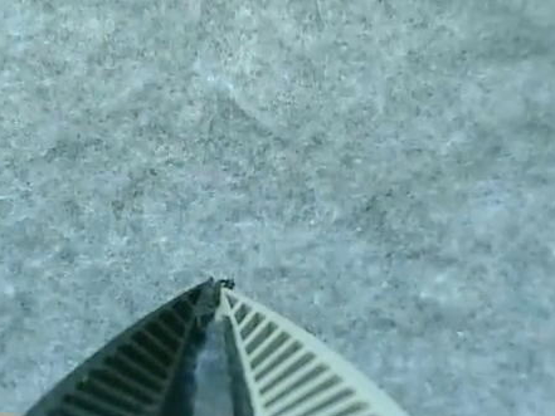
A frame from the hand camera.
Q: Range to the surface at (198, 19)?
A: 13.8 cm
Q: Report the depth value at the surface at (402, 334).
A: 13.1 cm
Q: Estimate the distance between the camera and the surface at (159, 263).
A: 13.4 cm
Q: What's the depth to the surface at (157, 13)?
A: 13.9 cm
Q: I need the actual distance from the surface at (198, 19) to the surface at (490, 32), not the on-screen one.
A: 6.9 cm
Q: The surface at (490, 32) is how far from the camera?
A: 13.6 cm
Q: How far does the camera sit from the surface at (536, 152)?
A: 13.4 cm
